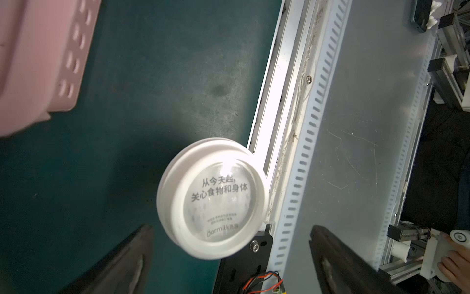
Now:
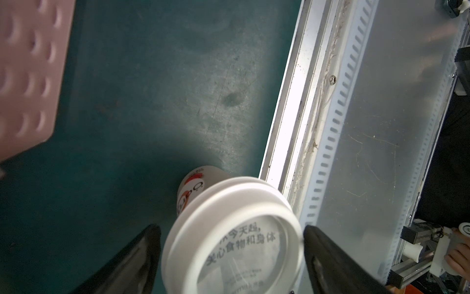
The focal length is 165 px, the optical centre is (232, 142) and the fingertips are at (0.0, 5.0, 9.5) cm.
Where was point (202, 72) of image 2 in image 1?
[195, 66]
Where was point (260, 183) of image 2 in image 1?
[236, 143]
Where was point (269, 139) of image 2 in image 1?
[253, 127]
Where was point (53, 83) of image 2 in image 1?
[80, 65]
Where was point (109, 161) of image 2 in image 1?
[117, 133]
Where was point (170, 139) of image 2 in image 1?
[167, 119]
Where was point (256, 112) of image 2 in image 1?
[240, 102]
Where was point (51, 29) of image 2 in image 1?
[84, 24]
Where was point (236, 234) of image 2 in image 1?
[216, 182]
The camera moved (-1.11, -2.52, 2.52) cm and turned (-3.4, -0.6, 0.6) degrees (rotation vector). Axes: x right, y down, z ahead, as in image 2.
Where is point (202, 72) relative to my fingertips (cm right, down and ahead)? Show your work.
Same point in image 1: (195, 66)
Lens distortion: small, but non-square pixels can throw off triangulation
Depth by eye ~ 12.5 cm
Right of the camera ~ -2.3 cm
Down from the camera ~ -4.9 cm
From the fingertips = (right, down, depth) - fingertips = (-2.3, -4.9, 12.5) - (0.0, 5.0, 9.5) = (-2.3, -9.9, 3.0) cm
Between the fingers? no
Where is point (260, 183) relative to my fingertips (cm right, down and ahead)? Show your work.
Same point in image 1: (236, 143)
Lens distortion: small
Corrected for the turn = (236, 143) rotated by (3.4, 0.6, -0.6) degrees = (238, 133)
Parallax in y = 133 - 183 = -50 px
Pixels from centre = 133 - 142 = -9 px
Depth = (focal length * move down - pixels from centre * move ahead) / parallax = (165 * (-2.52) - (-9) * 2.52) / (-50) = (-415.8 - (-22.68)) / (-50) = -393.12 / (-50) = 7.9 cm
Right of the camera = (x - centre x) * depth / focal length = (260 - 232) * 7.9 / 165 = 1.3 cm
Down from the camera = (y - centre y) * depth / focal length = (183 - 142) * 7.9 / 165 = 2.0 cm
From the fingertips = (right, down, depth) - fingertips = (1.3, 2.0, 7.9) - (0.0, 5.0, 9.5) = (1.3, -3.0, -1.6) cm
Between the fingers? no
